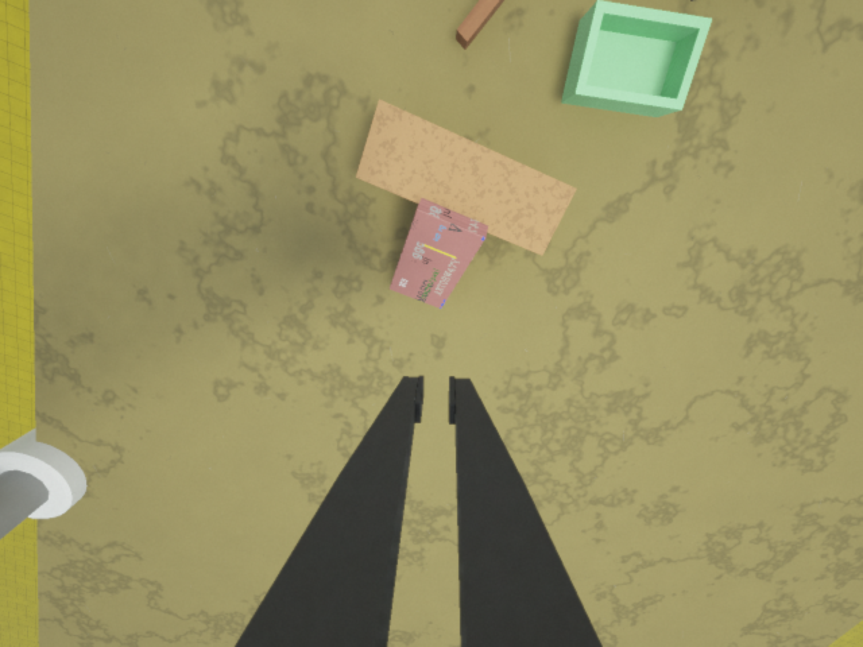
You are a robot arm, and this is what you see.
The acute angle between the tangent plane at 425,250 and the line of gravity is 52 deg.
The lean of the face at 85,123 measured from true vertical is 90 deg.
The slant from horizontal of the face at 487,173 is 0 deg.
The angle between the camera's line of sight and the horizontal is 69 deg.
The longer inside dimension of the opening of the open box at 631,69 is 6.1 centimeters.
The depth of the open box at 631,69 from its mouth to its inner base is 2.3 centimeters.
